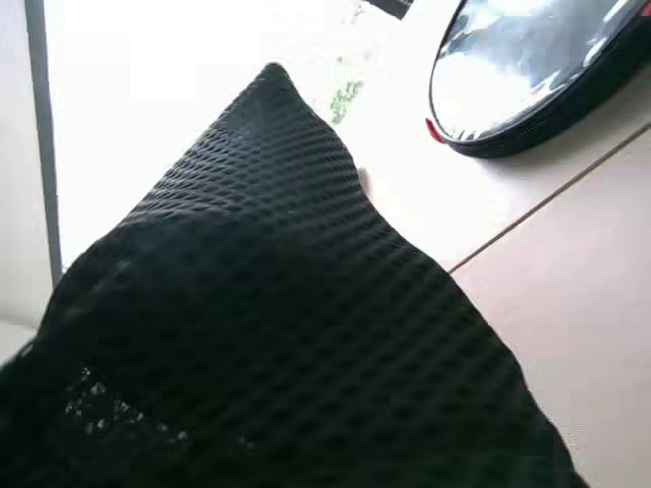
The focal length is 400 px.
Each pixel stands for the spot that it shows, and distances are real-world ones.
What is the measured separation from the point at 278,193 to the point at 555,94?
0.569 ft

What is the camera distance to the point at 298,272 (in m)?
0.063

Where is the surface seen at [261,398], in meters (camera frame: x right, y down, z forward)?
(-0.008, 0.022, 0.056)

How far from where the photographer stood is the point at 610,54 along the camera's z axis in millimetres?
165

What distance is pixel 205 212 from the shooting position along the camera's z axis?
6.1 centimetres

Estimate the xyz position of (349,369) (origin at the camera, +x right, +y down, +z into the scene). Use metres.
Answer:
(0.004, 0.019, 0.060)

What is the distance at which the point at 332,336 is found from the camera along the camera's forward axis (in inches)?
2.43

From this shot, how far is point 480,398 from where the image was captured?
0.205 ft

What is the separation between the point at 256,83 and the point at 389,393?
7.1cm

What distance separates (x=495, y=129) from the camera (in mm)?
214

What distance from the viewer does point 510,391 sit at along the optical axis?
65mm

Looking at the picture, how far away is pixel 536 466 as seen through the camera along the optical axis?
5.9 centimetres

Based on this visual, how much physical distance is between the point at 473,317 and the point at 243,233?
43 mm

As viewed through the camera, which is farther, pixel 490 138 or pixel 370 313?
pixel 490 138

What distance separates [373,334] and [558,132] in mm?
181

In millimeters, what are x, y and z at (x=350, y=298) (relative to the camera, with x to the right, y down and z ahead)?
(5, 9, 65)

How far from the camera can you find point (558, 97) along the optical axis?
0.182m

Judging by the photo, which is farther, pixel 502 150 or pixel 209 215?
pixel 502 150

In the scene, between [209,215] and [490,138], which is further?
[490,138]

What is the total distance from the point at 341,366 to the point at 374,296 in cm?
1.3
